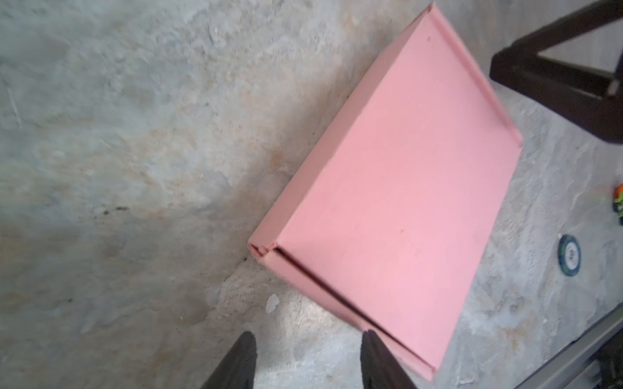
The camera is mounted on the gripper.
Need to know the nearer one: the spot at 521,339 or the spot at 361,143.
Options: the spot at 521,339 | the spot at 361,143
the spot at 361,143
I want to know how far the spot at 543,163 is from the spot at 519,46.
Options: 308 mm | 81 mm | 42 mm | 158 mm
158 mm
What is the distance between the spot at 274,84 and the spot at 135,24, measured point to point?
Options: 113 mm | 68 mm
68 mm
